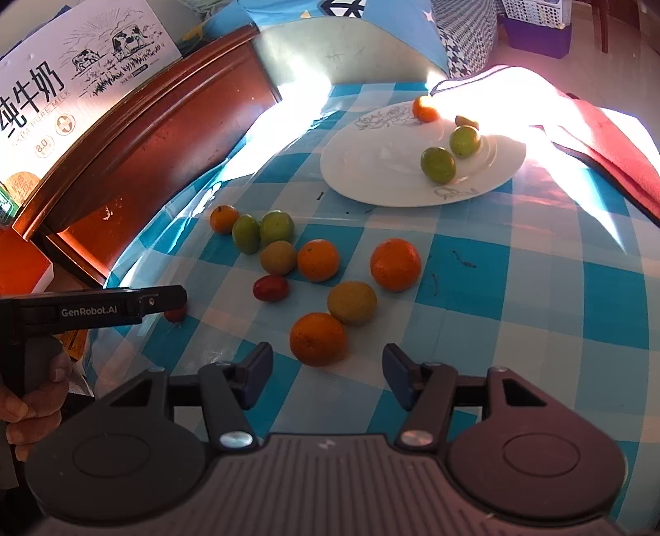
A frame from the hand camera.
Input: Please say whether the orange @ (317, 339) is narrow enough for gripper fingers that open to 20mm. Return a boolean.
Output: False
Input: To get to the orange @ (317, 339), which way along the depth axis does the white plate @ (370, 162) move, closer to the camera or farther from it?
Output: Closer
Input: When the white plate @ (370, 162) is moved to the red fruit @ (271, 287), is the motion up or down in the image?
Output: Down
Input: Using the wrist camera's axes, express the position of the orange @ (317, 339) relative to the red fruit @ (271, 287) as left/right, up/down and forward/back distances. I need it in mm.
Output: Right by 35mm / down by 27mm / back by 53mm
